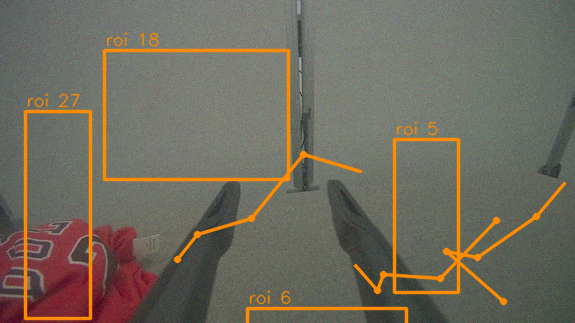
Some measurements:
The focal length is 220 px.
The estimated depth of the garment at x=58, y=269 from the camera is 0.175 m.
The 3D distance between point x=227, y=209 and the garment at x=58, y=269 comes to 0.205 m.
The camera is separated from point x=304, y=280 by 0.254 m.
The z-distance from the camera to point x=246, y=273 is 0.269 m.
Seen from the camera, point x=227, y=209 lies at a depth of 0.086 m.
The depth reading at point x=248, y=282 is 0.256 m.
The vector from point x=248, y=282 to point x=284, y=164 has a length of 0.498 m.
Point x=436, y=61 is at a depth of 0.656 m.
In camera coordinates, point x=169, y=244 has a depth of 0.332 m.
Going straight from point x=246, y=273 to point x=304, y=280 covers 0.071 m.
